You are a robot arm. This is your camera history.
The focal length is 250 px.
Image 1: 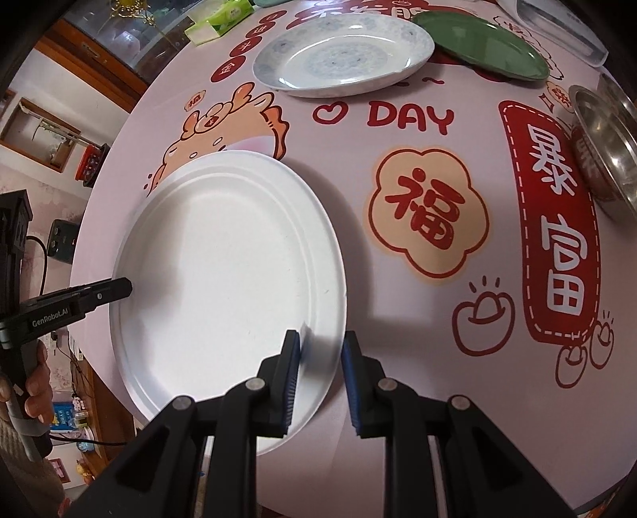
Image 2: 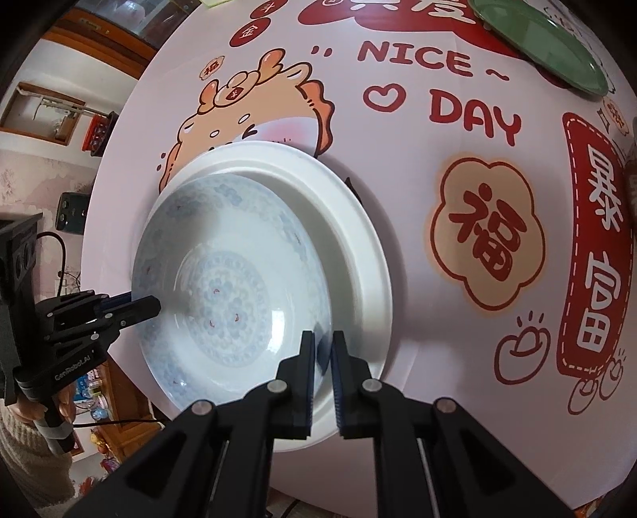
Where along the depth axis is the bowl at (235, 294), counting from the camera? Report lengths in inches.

approximately 6.2 inches

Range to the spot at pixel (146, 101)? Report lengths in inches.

approximately 9.3 inches

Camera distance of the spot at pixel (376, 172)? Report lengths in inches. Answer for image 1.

approximately 6.0 inches

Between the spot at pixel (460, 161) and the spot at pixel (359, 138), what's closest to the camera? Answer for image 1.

the spot at pixel (460, 161)

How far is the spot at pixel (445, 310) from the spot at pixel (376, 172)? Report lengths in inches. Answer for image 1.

approximately 3.9 inches

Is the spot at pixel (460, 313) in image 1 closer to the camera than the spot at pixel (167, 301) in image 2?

yep

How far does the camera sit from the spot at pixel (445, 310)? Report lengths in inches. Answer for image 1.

approximately 5.1 inches

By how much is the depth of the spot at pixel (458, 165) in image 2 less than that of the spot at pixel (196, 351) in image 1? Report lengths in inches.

1.4 inches

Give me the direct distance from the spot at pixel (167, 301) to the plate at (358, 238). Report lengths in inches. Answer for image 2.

approximately 6.6 inches

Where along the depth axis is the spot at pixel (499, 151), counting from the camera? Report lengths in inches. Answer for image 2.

approximately 4.3 inches

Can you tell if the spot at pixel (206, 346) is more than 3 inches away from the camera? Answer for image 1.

yep

